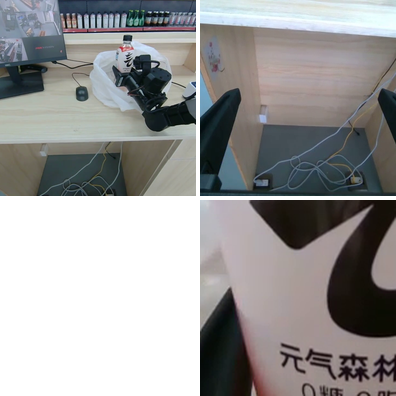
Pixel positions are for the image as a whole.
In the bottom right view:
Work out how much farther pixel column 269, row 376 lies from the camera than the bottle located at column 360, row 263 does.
22 mm
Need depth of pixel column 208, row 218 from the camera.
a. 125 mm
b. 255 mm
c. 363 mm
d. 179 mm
d
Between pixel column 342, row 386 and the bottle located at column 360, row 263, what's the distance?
26 mm
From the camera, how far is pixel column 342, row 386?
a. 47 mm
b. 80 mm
b
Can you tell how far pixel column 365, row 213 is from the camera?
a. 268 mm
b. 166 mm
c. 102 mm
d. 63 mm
d
